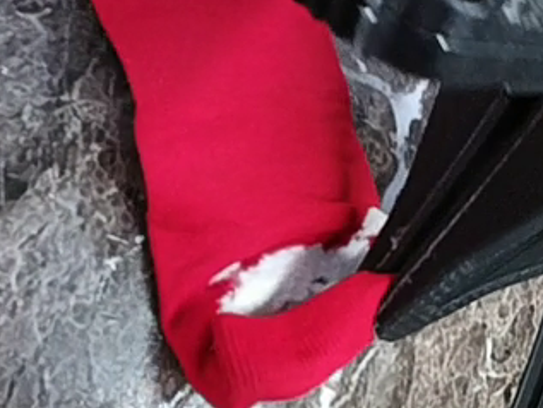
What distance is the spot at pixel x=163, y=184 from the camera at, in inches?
about 5.4 inches
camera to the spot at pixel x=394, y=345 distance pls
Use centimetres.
about 17.7 centimetres
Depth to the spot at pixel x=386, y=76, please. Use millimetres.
about 202 millimetres
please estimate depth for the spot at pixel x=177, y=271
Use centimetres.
about 13.5 centimetres
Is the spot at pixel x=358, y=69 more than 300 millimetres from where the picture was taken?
no
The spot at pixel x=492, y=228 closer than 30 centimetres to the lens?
yes
